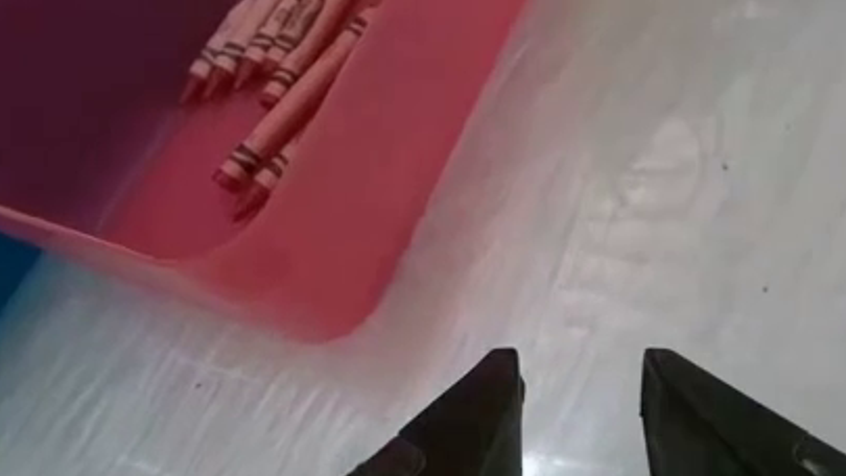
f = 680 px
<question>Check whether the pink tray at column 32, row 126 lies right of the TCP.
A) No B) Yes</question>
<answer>A</answer>
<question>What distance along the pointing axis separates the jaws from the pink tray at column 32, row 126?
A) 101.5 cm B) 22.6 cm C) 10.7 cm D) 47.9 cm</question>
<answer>C</answer>
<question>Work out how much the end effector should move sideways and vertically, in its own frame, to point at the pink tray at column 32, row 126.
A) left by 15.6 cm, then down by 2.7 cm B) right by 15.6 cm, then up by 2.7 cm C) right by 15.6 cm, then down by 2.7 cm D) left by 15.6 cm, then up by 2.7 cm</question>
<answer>D</answer>
